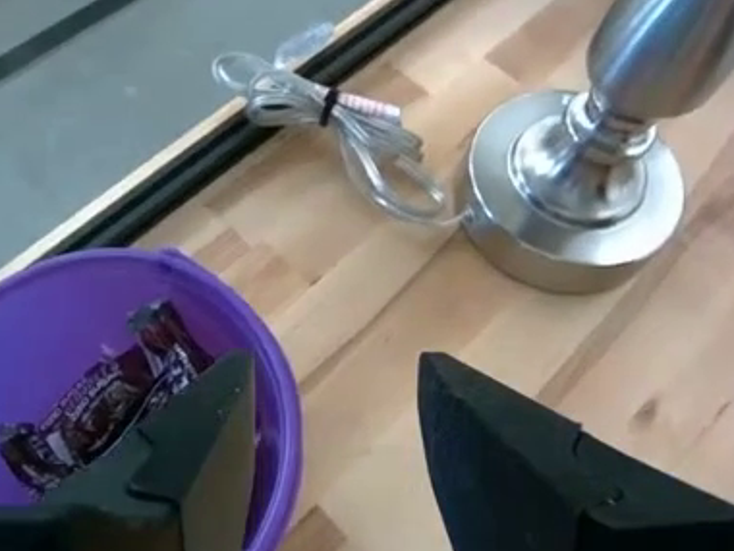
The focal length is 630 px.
The fingertips would draw level with the purple basket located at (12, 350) after a forward move of 14.1 cm.
Measured left/right from the fingertips, the purple basket sits 12.6 cm to the left.
